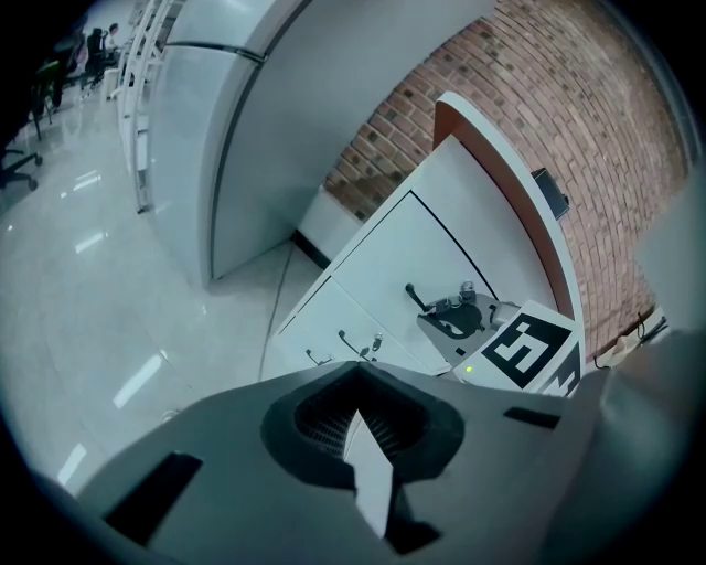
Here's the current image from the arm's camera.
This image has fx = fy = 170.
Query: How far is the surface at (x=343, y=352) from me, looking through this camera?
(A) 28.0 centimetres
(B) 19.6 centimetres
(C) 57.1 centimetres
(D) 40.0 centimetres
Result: (D) 40.0 centimetres
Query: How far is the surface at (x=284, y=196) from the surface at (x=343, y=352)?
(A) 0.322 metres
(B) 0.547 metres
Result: (B) 0.547 metres
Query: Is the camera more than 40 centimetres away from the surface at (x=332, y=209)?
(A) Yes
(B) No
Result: (A) Yes
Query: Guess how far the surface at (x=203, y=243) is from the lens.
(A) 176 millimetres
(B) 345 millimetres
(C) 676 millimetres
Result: (B) 345 millimetres
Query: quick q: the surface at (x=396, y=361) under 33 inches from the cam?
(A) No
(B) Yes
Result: (B) Yes
